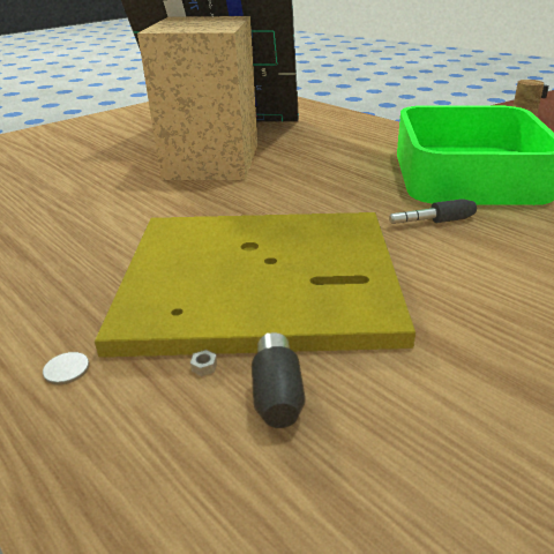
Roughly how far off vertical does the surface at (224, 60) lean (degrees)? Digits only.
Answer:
0
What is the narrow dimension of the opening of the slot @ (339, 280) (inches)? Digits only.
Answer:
0.3
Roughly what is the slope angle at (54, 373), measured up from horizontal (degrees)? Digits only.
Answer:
0
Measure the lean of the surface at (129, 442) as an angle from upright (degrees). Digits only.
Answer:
90
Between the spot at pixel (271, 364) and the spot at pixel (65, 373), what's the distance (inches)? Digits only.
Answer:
3.5
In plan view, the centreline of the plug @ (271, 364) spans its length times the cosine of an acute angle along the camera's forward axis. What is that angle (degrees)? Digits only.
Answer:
3
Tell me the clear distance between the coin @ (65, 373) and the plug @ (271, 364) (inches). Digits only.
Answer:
2.8
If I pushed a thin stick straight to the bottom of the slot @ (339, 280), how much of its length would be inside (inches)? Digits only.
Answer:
0.2
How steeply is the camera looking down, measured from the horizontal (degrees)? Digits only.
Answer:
33
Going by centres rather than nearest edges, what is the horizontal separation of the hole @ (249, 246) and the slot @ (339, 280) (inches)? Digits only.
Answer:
2.3
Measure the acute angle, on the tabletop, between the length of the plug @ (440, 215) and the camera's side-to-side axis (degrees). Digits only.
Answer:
13
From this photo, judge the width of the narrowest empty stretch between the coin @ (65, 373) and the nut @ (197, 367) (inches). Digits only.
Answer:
1.7
